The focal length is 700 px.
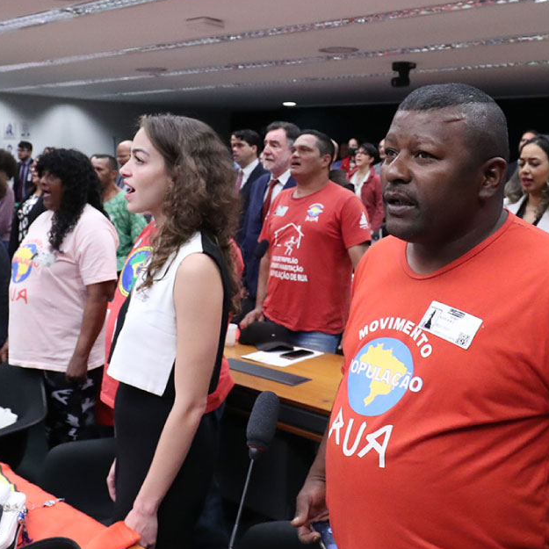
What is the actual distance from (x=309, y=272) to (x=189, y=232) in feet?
5.81

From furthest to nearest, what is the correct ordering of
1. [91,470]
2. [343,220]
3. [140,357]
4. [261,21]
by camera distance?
[261,21]
[343,220]
[91,470]
[140,357]

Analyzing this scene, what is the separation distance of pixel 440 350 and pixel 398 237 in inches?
8.3

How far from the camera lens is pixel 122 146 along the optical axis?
5327 millimetres

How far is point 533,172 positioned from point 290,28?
12.3 feet

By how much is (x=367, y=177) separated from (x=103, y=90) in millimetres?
6818

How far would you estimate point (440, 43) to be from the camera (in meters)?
7.47

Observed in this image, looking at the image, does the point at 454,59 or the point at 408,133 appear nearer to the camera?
the point at 408,133

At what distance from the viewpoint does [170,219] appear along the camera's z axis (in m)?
1.74

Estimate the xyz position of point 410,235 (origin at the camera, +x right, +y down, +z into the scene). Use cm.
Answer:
(23, -7, 121)

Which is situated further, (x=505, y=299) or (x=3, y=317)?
(x=3, y=317)

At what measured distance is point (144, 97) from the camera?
14278 mm

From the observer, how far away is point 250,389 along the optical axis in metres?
2.77

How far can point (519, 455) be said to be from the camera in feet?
3.66

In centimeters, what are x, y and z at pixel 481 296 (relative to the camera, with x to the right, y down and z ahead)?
(33, 3, 115)

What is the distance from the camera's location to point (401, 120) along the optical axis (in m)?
1.22

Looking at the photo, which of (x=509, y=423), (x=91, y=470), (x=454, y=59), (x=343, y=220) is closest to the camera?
(x=509, y=423)

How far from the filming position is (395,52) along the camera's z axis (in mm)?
8118

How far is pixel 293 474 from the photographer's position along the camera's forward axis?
9.05 feet

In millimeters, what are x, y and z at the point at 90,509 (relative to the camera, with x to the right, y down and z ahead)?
(-615, 786, 2338)

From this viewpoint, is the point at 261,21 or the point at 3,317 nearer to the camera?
the point at 3,317

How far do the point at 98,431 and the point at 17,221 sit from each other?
3.43m

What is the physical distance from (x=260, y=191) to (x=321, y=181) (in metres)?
1.77
